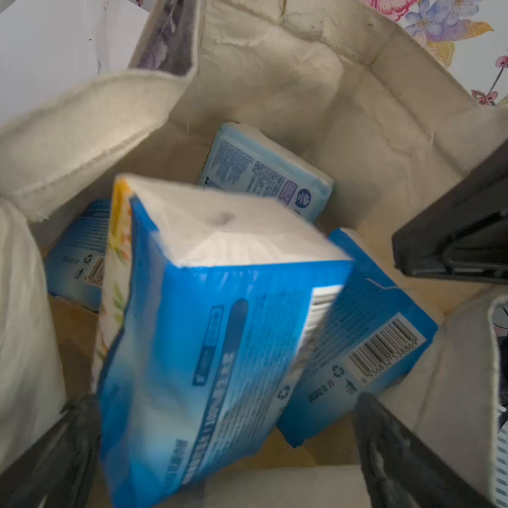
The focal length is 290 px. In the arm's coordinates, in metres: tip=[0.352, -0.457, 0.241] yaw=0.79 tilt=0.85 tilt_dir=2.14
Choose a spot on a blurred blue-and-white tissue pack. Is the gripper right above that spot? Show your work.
Blurred blue-and-white tissue pack: at (212, 332)
Going straight down, the gripper lands at: (220, 405)
Offset right in the image ≈ -0.007 m
Offset up in the image ≈ 0.023 m
Image right, in the arm's axes = (cos(yaw), sin(yaw)) = (cos(0.79), sin(0.79)) = (0.704, 0.710)
Image up, in the arm's axes = (-sin(yaw), cos(yaw)) = (-0.710, 0.704)
Move = offset right × image right + offset up × image up = -0.007 × (0.704, 0.710) + 0.023 × (-0.710, 0.704) = (-0.021, 0.011) m
Target = tip + move = (0.352, -0.457) + (-0.021, 0.011) = (0.331, -0.446) m
Length of the move = √((-0.021)² + 0.011²) = 0.024 m
Lined up (within 0.02 m)? 0.024 ≥ 0.02, so no
